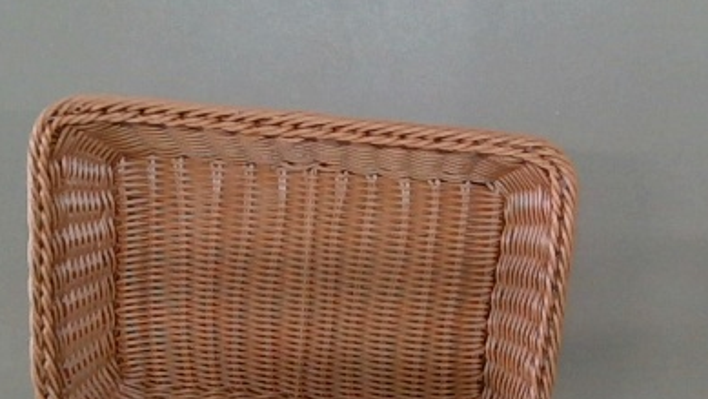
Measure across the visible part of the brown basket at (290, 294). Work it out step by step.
Actual size ≈ 33.7 cm
Edge pixels: (31, 272), (559, 319)
Size in pixels = √((559 - 31)² + (319 - 272)²) = 530 px
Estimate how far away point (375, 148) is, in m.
0.446
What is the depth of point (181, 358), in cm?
51.8
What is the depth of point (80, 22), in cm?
47.6
